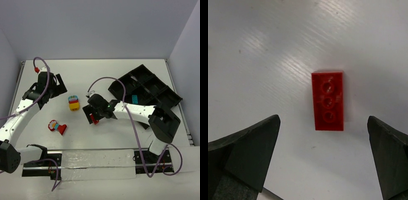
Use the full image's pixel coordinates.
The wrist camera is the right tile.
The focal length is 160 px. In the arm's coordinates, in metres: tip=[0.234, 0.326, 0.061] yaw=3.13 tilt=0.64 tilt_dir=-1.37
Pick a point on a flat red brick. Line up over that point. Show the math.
Flat red brick: pixel (328, 101)
Going straight down, the gripper lands at: (327, 110)
Offset right in the image ≈ 0.000 m
Offset up in the image ≈ 0.009 m
Image right, in the arm's axes = (cos(yaw), sin(yaw)) = (cos(3.13), sin(3.13)) = (-1.000, 0.012)
Image up, in the arm's axes = (-sin(yaw), cos(yaw)) = (-0.012, -1.000)
Move = offset right × image right + offset up × image up = 0.000 × (-1.000, 0.012) + 0.009 × (-0.012, -1.000) = (0.000, -0.009) m
New position = tip + move = (0.234, 0.326) + (0.000, -0.009) = (0.234, 0.317) m
Length of the move = √(0.000² + (-0.009)²) = 0.009 m
Lined up before the move (within 0.02 m)? 0.009 < 0.02, so yes
